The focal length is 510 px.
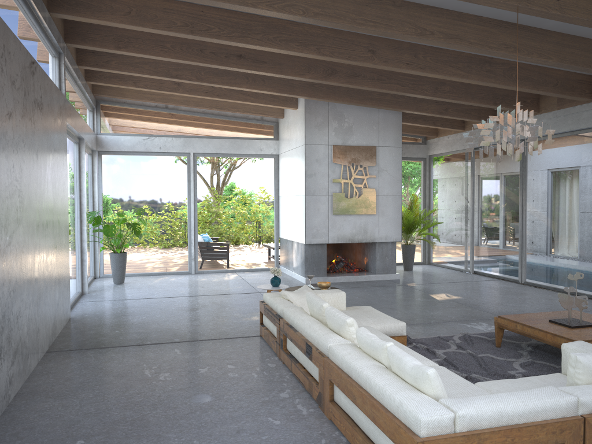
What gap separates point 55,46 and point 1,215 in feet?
11.4

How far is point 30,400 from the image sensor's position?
4068mm

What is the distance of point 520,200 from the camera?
32.2 feet

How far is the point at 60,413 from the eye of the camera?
382cm

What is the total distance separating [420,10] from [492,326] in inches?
154

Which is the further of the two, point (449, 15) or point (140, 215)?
point (140, 215)

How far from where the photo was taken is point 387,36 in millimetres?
5838

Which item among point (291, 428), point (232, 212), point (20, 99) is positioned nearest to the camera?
point (291, 428)

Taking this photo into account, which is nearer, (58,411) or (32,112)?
(58,411)

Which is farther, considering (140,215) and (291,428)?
(140,215)

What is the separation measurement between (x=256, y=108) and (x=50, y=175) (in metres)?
6.00

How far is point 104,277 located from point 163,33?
6238 millimetres

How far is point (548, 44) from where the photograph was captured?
6300 mm

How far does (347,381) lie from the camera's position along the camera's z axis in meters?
3.33

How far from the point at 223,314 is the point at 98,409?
3357 millimetres

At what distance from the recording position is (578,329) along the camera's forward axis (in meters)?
4.86

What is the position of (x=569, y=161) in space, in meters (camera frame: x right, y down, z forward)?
(4.62, -1.03, 8.67)

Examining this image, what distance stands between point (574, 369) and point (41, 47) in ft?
20.0

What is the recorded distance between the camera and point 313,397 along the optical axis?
404 centimetres

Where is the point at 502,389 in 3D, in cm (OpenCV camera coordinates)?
(139, 113, 345)

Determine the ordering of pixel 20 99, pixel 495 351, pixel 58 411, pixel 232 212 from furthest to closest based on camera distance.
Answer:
pixel 232 212 → pixel 495 351 → pixel 20 99 → pixel 58 411

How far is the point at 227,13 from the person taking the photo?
6.40m

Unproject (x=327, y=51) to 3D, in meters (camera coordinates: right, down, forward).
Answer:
(0.42, -2.25, 6.77)
